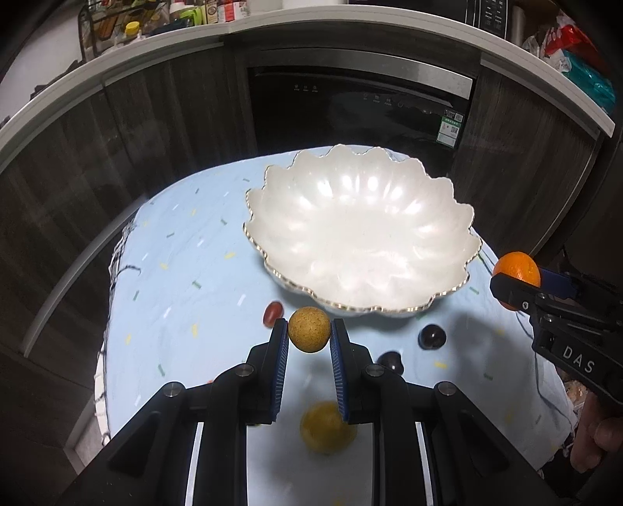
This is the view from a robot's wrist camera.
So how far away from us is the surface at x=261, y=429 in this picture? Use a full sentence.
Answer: Seen from the camera, the surface at x=261, y=429 lies at a depth of 17.5cm.
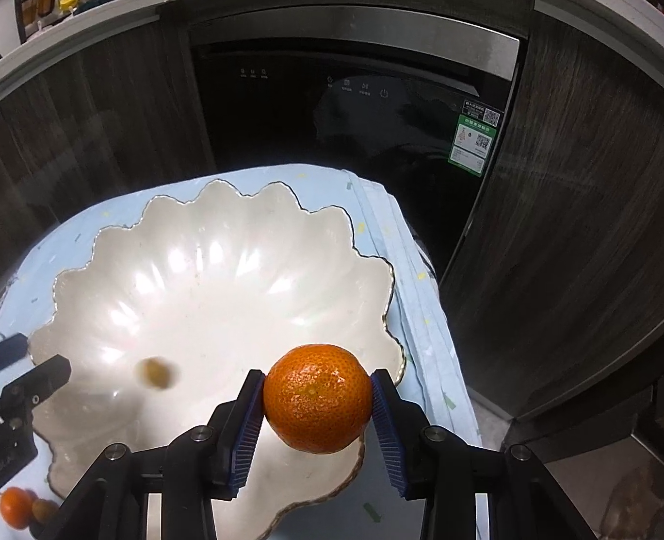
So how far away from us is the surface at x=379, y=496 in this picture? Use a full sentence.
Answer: Seen from the camera, the surface at x=379, y=496 lies at a depth of 14.5cm.
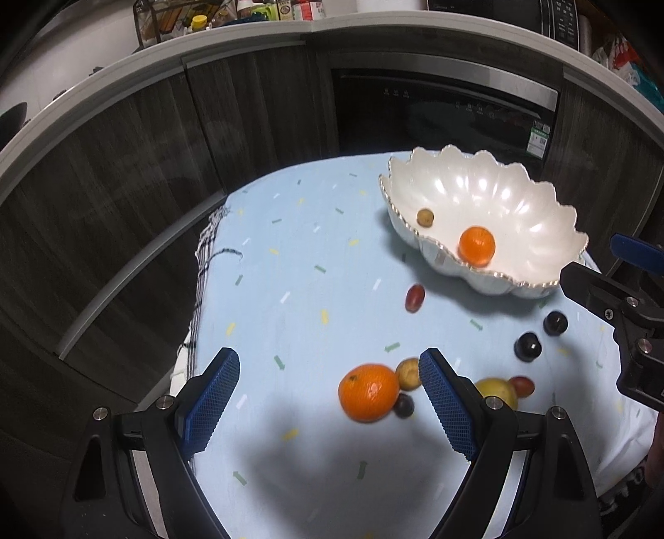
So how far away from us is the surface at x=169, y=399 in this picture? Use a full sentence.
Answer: Seen from the camera, the surface at x=169, y=399 lies at a depth of 6.6cm.
